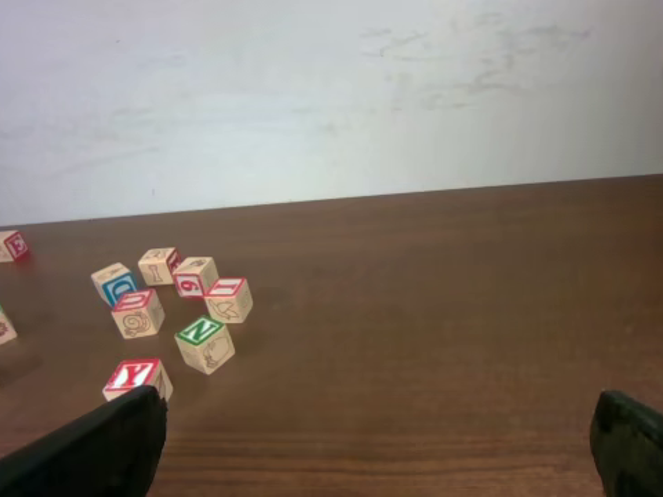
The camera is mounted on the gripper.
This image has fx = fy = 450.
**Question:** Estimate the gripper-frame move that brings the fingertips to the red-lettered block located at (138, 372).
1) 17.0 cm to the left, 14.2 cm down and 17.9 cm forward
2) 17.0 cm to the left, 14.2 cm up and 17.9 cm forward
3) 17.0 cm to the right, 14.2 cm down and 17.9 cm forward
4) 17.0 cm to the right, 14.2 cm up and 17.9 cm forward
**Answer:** 1

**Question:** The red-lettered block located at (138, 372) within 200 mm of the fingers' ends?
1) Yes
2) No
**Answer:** 2

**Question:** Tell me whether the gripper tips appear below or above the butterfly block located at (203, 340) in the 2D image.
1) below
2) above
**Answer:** 1

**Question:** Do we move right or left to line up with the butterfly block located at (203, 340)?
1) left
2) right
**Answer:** 1

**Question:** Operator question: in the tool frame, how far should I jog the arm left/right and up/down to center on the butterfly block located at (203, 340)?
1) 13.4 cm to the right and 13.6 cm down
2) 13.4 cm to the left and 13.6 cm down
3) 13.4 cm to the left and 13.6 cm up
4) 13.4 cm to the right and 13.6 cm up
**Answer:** 2

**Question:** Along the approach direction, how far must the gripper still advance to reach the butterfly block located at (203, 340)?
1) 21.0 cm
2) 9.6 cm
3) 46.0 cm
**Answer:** 1

